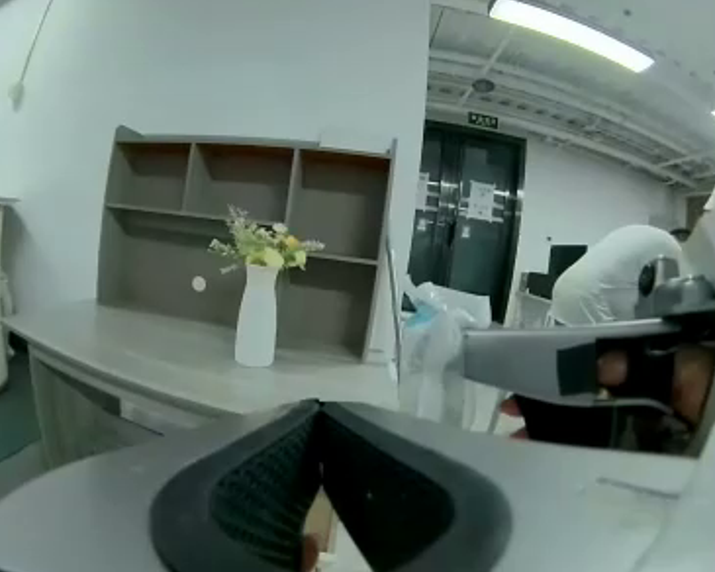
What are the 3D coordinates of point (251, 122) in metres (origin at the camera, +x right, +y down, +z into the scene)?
(-0.324, -0.519, 0.808)

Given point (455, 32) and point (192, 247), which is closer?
point (192, 247)

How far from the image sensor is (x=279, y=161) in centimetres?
81.5

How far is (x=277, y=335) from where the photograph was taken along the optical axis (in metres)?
0.849

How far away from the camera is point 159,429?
0.893 metres

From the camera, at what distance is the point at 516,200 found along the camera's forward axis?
3.463 meters

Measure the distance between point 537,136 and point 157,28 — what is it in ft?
13.447

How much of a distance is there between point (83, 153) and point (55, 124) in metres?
0.281

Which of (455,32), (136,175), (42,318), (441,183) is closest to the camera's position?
(42,318)

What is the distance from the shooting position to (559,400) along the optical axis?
118 millimetres

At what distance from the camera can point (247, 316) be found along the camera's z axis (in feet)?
2.075

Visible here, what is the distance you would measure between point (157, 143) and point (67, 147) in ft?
1.984

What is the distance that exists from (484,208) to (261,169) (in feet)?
10.802

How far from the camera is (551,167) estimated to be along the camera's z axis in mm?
3373

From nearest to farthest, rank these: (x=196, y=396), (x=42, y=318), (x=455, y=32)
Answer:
(x=196, y=396), (x=42, y=318), (x=455, y=32)

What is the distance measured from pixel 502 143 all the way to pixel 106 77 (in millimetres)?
3969

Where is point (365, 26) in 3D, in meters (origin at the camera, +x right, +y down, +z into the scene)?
(0.056, -0.850, 0.772)

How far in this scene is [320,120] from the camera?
81.5 cm

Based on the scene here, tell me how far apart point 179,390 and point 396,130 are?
88.2cm

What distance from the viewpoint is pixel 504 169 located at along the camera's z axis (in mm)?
3410

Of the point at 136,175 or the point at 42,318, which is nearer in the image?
the point at 42,318

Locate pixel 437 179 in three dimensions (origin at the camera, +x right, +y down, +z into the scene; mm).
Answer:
(984, -1257, 3395)
